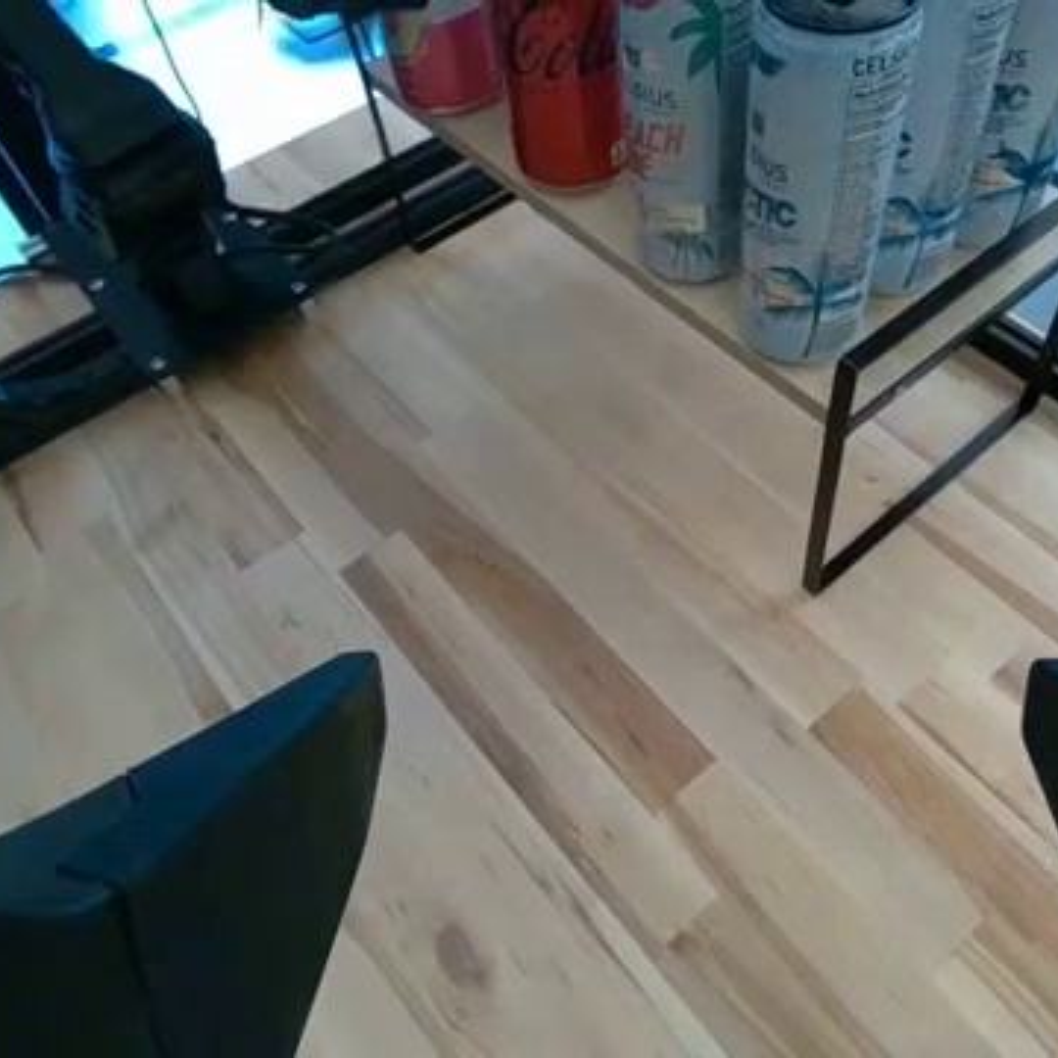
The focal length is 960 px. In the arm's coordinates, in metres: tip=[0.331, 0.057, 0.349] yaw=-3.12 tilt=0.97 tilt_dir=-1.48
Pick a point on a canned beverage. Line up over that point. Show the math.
Canned beverage: at (674, 166)
Going straight down, the gripper lands at: (749, 1054)
Gap right in the image ~ -0.011 m
Gap up in the image ~ 0.314 m
Image right, in the arm's axes = (cos(yaw), sin(yaw)) = (cos(-3.12), sin(-3.12)) = (-1.000, -0.022)
Image up, in the arm's axes = (-sin(yaw), cos(yaw)) = (0.022, -1.000)
Move = gap right * image right + gap up * image up = -0.011 * (-1.000, -0.022) + 0.314 * (0.022, -1.000) = (0.018, -0.314) m
Target = tip + move = (0.331, 0.057) + (0.018, -0.314) = (0.349, -0.257) m
Length of the move = sqrt(0.018**2 + (-0.314)**2) = 0.315 m
Lined up before moving (within 0.02 m)? 0.315 >= 0.02, so no
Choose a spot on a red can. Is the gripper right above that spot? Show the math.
Red can: at (539, 63)
Going straight down, the gripper lands at: (749, 1054)
Gap right in the image ~ -0.073 m
Gap up in the image ~ 0.388 m
Image right, in the arm's axes = (cos(yaw), sin(yaw)) = (cos(-3.12), sin(-3.12)) = (-1.000, -0.022)
Image up, in the arm's axes = (-sin(yaw), cos(yaw)) = (0.022, -1.000)
Move = gap right * image right + gap up * image up = -0.073 * (-1.000, -0.022) + 0.388 * (0.022, -1.000) = (0.082, -0.386) m
Target = tip + move = (0.331, 0.057) + (0.082, -0.386) = (0.413, -0.329) m
Length of the move = sqrt(0.082**2 + (-0.386)**2) = 0.395 m
Lined up (within 0.02 m)? 0.395 >= 0.02, so no
